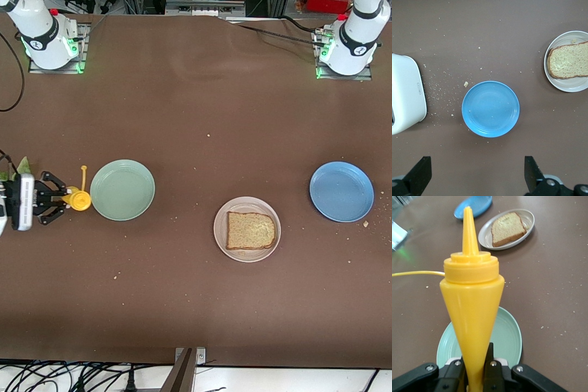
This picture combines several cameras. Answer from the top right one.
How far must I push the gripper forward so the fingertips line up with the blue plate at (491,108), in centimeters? 39.7 centimeters
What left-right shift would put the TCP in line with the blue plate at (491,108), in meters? right: 0.018 meters
